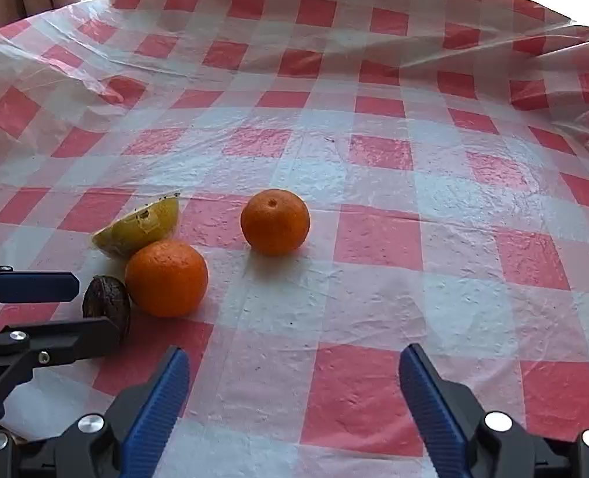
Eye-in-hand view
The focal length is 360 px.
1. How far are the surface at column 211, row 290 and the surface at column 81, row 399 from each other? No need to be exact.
Approx. 10 centimetres.
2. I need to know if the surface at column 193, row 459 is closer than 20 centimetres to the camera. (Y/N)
Y.
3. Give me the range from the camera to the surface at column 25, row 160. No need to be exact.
Approx. 34 centimetres.
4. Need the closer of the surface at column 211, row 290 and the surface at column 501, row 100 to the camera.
The surface at column 211, row 290.
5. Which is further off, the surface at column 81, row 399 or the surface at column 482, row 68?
The surface at column 482, row 68.
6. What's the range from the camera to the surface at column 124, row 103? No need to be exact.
Approx. 42 centimetres.
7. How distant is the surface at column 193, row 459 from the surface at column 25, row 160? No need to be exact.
Approx. 39 centimetres.
